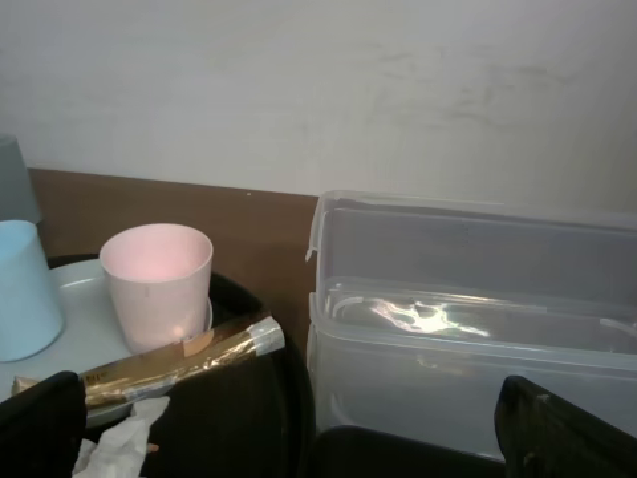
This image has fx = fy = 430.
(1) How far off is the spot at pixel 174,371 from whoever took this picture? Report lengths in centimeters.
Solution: 27.3 centimeters
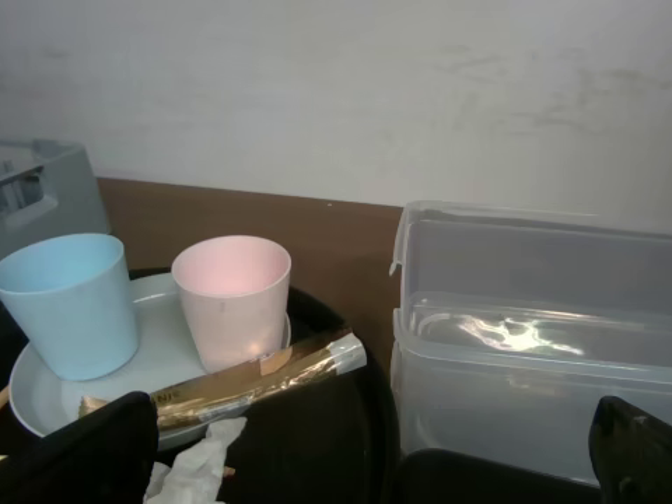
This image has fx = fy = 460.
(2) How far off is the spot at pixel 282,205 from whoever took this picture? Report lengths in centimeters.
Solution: 62.9 centimeters
